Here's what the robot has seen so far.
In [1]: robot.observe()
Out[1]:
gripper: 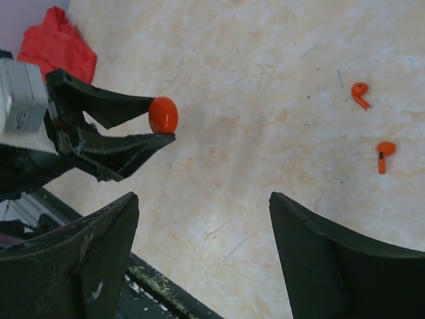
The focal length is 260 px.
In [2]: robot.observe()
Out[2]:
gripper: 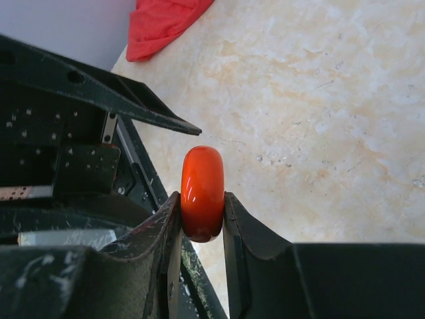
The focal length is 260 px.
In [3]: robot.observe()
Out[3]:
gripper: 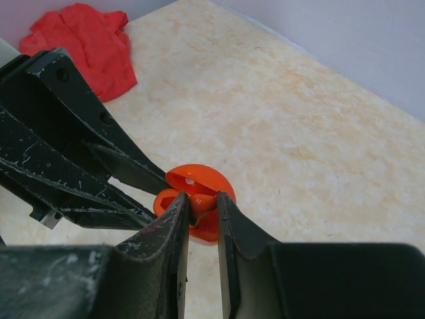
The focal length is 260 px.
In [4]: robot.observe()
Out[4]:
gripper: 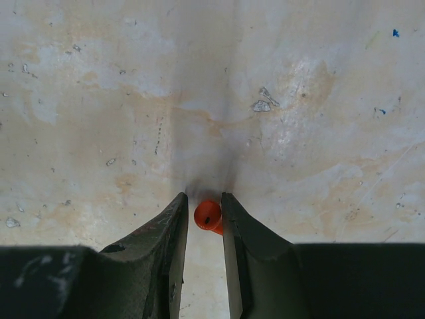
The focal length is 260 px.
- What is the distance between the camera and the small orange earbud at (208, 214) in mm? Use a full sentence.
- From the look of it, the small orange earbud at (208, 214) is 146 millimetres from the camera.
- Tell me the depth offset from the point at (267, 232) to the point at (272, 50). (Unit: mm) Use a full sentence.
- Along the optical axis, the point at (272, 50) is offset behind the point at (267, 232) by 27 millimetres.
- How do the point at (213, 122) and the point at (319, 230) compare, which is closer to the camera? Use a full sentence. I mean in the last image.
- The point at (213, 122) and the point at (319, 230) differ in depth, and the closer of them is the point at (213, 122).
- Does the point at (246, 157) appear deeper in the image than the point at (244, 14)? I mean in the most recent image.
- Yes.
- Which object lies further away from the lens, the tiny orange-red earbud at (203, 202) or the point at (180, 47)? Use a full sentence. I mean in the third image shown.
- Comparing the point at (180, 47) and the tiny orange-red earbud at (203, 202), the more distant object is the point at (180, 47).
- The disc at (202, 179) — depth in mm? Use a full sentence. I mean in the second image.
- Looking through the camera, the disc at (202, 179) is about 114 millimetres away.
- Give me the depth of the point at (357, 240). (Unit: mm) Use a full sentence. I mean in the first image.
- From where the picture was taken, the point at (357, 240) is about 79 millimetres away.
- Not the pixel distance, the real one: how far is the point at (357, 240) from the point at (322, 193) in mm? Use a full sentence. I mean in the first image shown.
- The Euclidean distance from the point at (357, 240) to the point at (322, 193) measures 231 millimetres.
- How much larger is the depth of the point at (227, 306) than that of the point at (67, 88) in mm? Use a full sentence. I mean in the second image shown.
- Along the optical axis, the point at (227, 306) is offset behind the point at (67, 88) by 184 millimetres.
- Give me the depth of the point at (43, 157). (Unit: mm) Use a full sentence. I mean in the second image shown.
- The distance between the camera and the point at (43, 157) comes out to 187 millimetres.
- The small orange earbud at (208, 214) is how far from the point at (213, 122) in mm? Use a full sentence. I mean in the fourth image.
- distance from the point at (213, 122) to the small orange earbud at (208, 214) is roughly 52 millimetres
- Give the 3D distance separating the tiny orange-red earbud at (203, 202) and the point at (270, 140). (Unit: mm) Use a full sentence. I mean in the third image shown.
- The segment joining the tiny orange-red earbud at (203, 202) and the point at (270, 140) has a length of 369 millimetres.
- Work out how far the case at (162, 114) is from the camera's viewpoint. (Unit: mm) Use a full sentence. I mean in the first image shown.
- From the lens, the case at (162, 114) is about 299 millimetres away.
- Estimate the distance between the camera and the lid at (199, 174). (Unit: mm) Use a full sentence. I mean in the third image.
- From where the picture was taken, the lid at (199, 174) is about 152 millimetres away.
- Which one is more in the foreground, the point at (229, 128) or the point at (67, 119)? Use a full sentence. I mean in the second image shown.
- Comparing the point at (229, 128) with the point at (67, 119), the nearer to the camera is the point at (67, 119).
